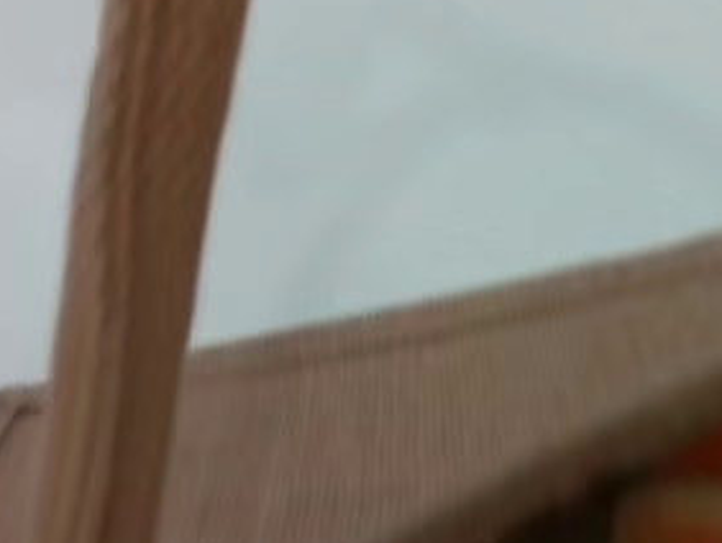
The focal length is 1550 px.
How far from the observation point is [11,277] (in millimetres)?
451

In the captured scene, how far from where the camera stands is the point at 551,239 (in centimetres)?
41.0

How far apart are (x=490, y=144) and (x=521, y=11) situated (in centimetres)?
5.8

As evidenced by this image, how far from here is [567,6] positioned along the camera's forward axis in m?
0.472

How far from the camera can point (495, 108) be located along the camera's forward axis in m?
0.450

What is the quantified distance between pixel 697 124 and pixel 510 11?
0.263 ft

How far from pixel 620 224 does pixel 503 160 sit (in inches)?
1.72

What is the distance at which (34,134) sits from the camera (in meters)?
0.493

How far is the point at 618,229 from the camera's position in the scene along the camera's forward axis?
40.6 centimetres

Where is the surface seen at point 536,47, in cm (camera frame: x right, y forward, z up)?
(5.2, 46.4, 6.7)

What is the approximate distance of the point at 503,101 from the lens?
1.479ft

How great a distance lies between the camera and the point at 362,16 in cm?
49.3

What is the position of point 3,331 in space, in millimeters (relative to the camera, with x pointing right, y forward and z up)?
(-99, 437, -17)

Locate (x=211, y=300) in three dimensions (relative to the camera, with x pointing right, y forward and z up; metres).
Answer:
(-0.041, 0.426, -0.008)

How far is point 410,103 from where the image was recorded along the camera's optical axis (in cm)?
46.1
